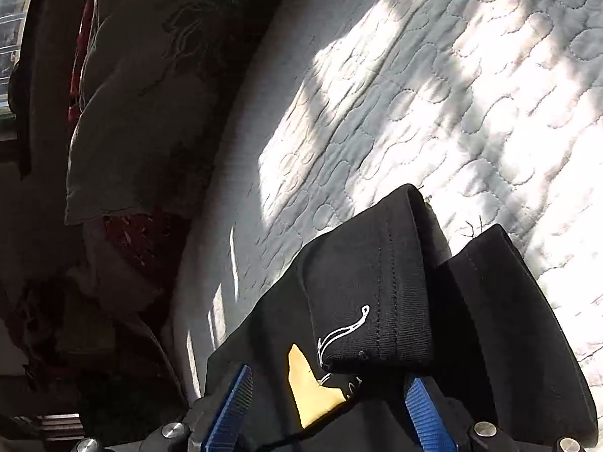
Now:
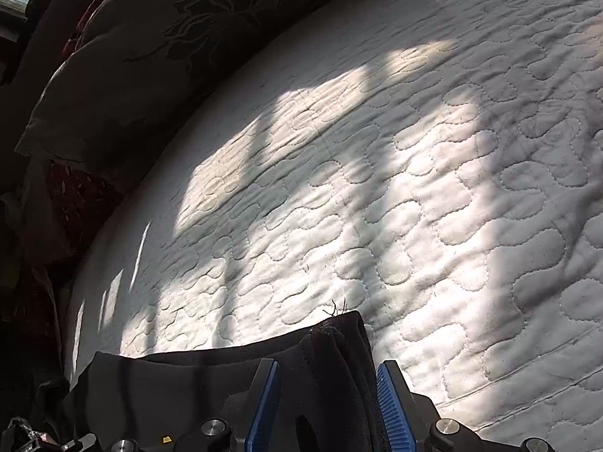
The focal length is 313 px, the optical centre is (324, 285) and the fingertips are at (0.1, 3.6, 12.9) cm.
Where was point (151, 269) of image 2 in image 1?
[253, 270]
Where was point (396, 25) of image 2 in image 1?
out of view
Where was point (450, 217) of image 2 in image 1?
[545, 101]
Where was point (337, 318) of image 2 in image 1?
[479, 238]
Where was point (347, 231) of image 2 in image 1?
[453, 150]
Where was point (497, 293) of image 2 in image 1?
out of view
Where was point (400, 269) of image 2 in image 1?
[522, 167]
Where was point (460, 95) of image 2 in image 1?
out of view
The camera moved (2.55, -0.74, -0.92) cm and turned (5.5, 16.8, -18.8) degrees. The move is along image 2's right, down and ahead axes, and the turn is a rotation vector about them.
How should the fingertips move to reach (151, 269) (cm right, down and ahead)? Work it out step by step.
Same point in image 1: (253, 270)
Lens distortion: too large to triangulate
Depth by eye: about 27.9 cm
Right of the camera: about -17.4 cm
Down from the camera: about -1.6 cm
Offset = (right, down, depth) - fingertips = (-17.4, -1.6, 27.9) - (0.1, 3.6, 12.9) = (-17.5, -5.2, 15.0) cm
Would the fingertips close on that exact spot? no
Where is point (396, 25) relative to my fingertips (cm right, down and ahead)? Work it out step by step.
Same point in image 1: out of view, so can't triangulate
Depth by eye: about 18.1 cm
Right of the camera: about 5.8 cm
Down from the camera: about -21.0 cm
Offset = (right, down, depth) - fingertips = (5.8, -21.0, 18.1) - (0.1, 3.6, 12.9) = (5.7, -24.6, 5.2) cm
Would the fingertips close on that exact spot? no
